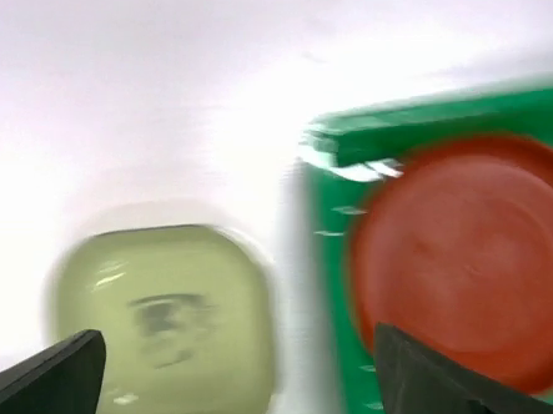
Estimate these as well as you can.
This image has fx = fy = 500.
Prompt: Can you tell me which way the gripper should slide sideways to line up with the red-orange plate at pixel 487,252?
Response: Right

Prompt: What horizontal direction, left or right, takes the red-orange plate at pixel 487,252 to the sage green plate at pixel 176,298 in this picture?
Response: Left

